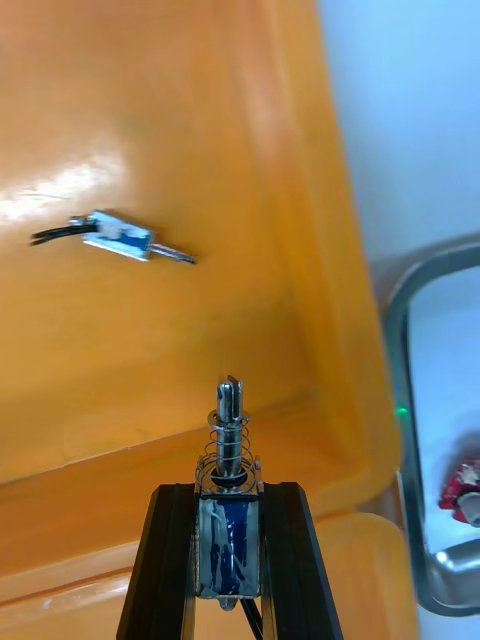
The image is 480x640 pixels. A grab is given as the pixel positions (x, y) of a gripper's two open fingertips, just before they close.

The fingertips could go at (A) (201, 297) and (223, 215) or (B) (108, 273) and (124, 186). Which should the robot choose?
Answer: B

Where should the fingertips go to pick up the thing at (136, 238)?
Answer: [[104, 266], [117, 191]]

